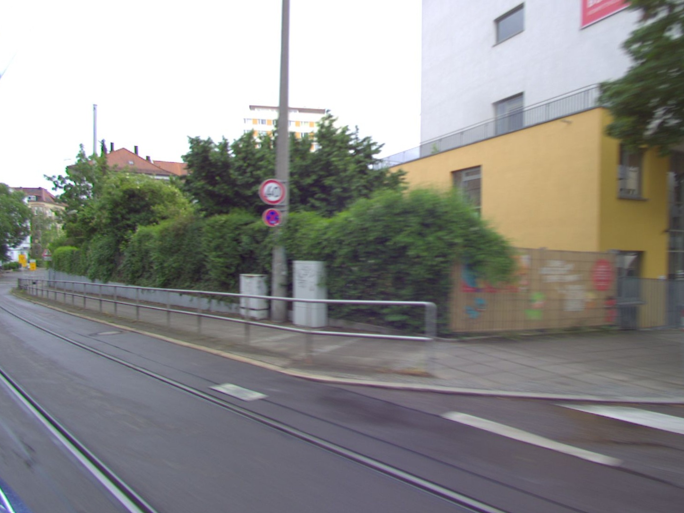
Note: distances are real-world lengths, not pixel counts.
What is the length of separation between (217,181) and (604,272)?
10.8 meters

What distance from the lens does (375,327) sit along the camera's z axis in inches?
368

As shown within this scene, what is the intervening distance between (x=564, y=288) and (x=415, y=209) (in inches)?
143

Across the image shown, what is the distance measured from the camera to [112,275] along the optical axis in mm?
23734

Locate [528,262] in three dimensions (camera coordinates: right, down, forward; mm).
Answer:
(3686, 121, 9050)

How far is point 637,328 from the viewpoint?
34.8ft

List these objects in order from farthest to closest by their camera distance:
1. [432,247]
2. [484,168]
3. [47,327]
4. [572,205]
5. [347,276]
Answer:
[484,168]
[572,205]
[47,327]
[347,276]
[432,247]

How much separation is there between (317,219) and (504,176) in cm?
893

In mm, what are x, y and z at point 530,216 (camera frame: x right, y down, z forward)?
(6495, -1335, 15817)

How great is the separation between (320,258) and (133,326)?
15.7ft

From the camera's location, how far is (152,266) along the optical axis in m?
18.0

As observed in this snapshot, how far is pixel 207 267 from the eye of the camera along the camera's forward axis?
1492 centimetres

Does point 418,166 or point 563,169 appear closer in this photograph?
point 563,169

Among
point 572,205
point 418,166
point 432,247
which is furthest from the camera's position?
point 418,166

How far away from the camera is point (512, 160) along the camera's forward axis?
16581 millimetres

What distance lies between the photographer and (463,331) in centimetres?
831

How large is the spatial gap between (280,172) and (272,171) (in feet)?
3.30

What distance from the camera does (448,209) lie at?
8.44 m

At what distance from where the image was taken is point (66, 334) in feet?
35.0

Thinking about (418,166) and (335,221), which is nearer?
(335,221)

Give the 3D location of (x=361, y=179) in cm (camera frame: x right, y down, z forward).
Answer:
(58, -215, 1352)

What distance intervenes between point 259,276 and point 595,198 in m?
10.0

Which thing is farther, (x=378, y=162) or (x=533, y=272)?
(x=378, y=162)
